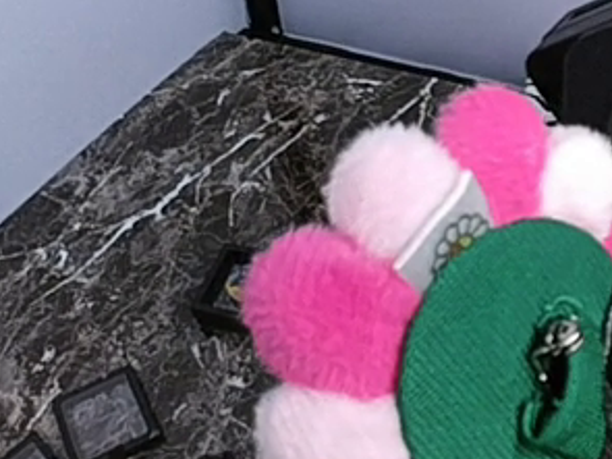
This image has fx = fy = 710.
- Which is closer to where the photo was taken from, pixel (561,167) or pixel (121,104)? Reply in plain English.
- Pixel (561,167), it seems.
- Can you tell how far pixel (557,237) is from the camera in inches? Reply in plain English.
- About 3.5 inches.
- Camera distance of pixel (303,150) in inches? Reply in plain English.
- The camera is 26.5 inches from pixel (303,150).
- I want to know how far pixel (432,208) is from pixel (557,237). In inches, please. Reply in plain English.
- approx 0.8 inches
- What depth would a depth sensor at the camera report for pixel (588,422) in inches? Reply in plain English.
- It's roughly 3.3 inches from the lens.
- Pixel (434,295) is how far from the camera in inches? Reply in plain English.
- Roughly 3.1 inches.
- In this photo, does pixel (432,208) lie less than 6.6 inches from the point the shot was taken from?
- Yes
